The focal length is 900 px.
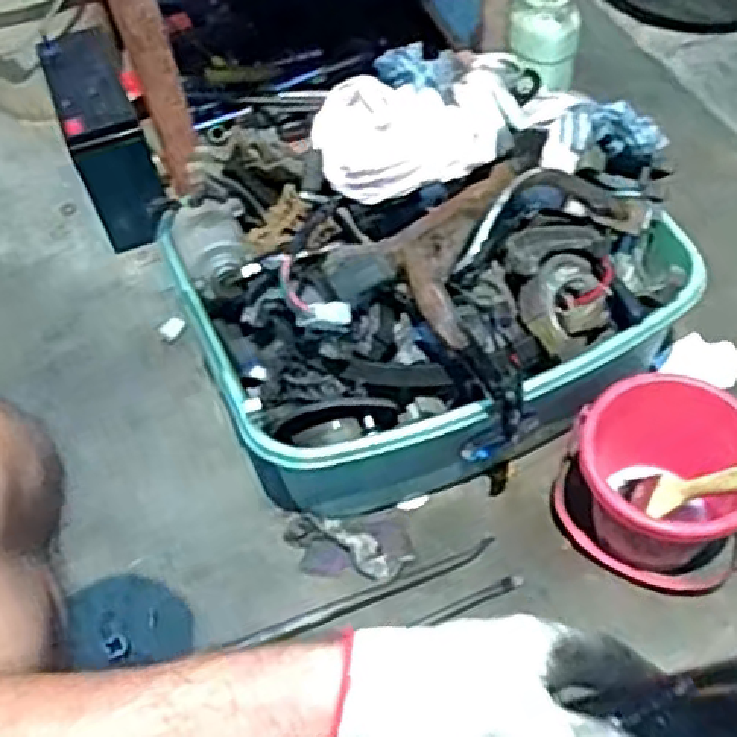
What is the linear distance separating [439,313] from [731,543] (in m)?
0.37

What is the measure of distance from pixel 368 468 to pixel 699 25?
98.4 centimetres

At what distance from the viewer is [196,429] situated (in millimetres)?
932

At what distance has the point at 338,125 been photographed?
0.75m

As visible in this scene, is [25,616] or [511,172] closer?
[25,616]

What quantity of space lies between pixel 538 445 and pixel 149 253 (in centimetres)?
52.9

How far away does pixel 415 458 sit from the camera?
75.4 centimetres

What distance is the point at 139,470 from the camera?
921mm

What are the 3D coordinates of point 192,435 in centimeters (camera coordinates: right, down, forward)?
(-17.6, 6.7, 92.9)

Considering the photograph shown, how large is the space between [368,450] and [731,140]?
28.62 inches

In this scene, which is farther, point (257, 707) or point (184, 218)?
point (184, 218)

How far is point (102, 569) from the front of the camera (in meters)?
0.86

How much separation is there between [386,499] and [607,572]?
0.696ft

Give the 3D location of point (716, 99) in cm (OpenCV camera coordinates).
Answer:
(47.6, -36.8, 117.9)

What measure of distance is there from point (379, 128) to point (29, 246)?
593mm

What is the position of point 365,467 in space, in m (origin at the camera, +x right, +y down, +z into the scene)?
(-0.001, 0.080, 0.735)

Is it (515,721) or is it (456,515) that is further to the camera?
(456,515)

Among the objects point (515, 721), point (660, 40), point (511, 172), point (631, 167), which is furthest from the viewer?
point (660, 40)

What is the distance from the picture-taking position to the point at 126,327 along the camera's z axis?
103.1 centimetres

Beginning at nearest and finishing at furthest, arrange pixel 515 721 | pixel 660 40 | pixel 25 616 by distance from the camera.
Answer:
pixel 515 721, pixel 25 616, pixel 660 40

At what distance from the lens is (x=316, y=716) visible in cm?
35.3

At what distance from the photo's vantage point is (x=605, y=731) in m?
0.34

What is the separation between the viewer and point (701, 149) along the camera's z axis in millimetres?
1100
